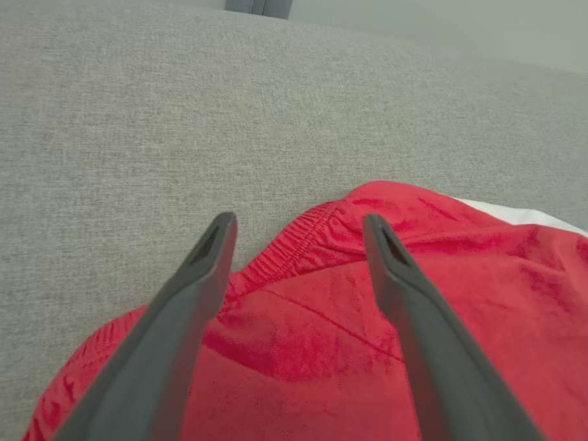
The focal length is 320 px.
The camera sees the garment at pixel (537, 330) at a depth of 0.17m.
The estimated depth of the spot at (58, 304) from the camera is 0.14m.
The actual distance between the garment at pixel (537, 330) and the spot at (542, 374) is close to 0.02m.
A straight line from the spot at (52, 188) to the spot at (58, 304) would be 0.06m long.
